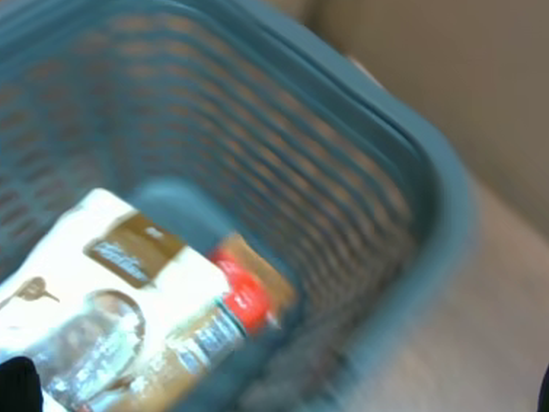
[INFO] pixel <105, 21> distance to camera (inches): 13.2
[INFO] depth at pixel <255, 61> (inches): 13.3
[INFO] pixel <453, 264> z distance from camera (inches): 10.0
[INFO] measured depth of pixel <77, 272> (inches): 16.2
[INFO] farther object (pixel <476, 28> | pixel <159, 341>): pixel <476, 28>
[INFO] d(pixel <476, 28>, pixel <453, 264>) (inches): 16.1
